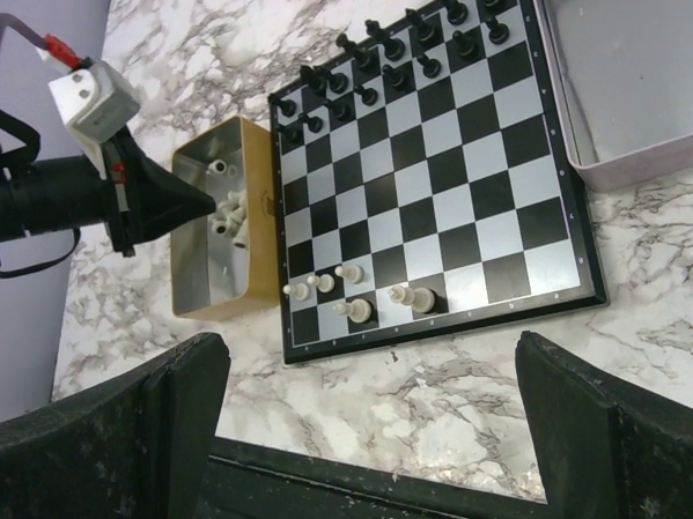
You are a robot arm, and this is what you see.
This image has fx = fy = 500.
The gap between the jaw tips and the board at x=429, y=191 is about 0.27m.
